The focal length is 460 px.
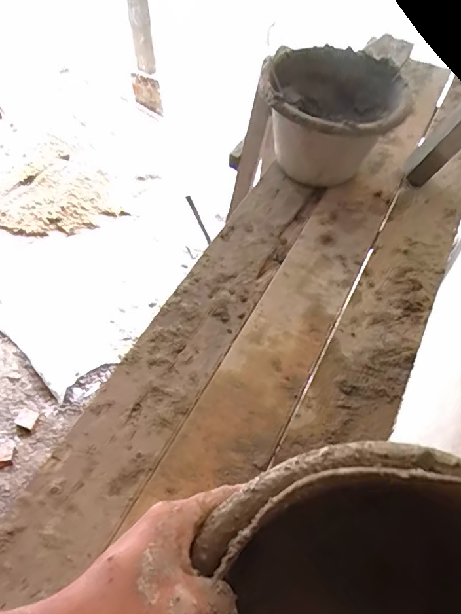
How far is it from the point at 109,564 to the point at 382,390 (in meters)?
0.473

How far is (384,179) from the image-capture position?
0.864 meters

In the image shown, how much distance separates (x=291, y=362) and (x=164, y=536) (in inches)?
16.57

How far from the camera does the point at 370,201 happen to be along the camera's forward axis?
0.829 m

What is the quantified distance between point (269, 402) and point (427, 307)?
293 millimetres

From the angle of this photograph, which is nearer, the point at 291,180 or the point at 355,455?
the point at 355,455

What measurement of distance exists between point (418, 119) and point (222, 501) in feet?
3.287

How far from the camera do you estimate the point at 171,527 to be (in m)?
0.240

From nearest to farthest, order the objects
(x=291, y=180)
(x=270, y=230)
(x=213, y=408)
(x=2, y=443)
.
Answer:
(x=213, y=408), (x=270, y=230), (x=291, y=180), (x=2, y=443)

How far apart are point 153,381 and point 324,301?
279 millimetres

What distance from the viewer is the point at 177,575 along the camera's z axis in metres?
0.225

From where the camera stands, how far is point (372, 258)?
0.753 metres

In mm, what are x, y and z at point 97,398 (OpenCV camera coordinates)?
(-171, 119, 599)

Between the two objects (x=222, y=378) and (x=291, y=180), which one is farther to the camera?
(x=291, y=180)

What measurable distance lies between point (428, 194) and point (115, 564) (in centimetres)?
83.0

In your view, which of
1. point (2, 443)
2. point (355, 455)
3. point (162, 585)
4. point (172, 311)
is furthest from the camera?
point (2, 443)

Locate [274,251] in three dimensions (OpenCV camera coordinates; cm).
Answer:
(7.2, -9.1, 76.5)

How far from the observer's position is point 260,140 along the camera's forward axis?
4.605 ft

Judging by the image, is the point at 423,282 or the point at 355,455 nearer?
the point at 355,455

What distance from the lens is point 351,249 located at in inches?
29.94

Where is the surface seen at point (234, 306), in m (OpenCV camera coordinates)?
(0.005, 0.000, 0.690)

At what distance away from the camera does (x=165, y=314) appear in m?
0.675

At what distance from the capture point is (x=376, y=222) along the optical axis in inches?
31.57
